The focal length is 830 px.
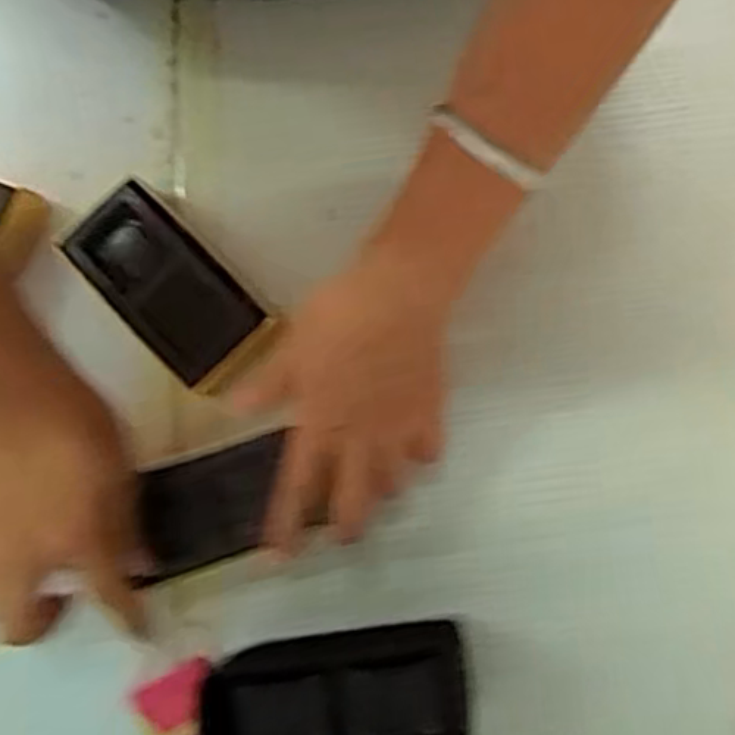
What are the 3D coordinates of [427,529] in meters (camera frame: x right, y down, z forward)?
(0.035, 0.083, 0.456)

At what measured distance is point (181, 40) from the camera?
50.1 cm

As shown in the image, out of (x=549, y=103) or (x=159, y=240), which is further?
(x=159, y=240)

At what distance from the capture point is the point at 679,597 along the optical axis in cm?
42.4

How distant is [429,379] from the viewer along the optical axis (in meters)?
0.40

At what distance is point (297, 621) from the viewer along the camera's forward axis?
0.46 meters

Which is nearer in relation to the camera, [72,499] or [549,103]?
[549,103]

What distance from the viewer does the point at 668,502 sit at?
1.409 ft

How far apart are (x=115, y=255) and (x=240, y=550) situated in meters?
0.17

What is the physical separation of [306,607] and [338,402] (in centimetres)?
11.9

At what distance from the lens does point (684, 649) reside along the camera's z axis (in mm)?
419

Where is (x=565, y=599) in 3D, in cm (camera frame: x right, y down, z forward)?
(10.4, 11.7, 43.6)

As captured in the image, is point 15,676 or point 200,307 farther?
point 15,676

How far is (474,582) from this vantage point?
0.45 meters

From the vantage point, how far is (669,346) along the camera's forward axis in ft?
1.43

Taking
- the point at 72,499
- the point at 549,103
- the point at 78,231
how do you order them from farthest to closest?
the point at 78,231, the point at 72,499, the point at 549,103

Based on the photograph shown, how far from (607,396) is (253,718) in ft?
0.74

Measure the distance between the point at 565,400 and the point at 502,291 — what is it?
68 millimetres

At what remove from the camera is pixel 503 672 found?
1.445 ft

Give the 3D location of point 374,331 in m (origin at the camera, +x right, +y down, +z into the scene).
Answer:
(0.005, -0.018, 0.389)

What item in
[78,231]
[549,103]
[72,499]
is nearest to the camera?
[549,103]

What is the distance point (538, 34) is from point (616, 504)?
0.25 m

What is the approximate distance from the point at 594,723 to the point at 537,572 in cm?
7.5
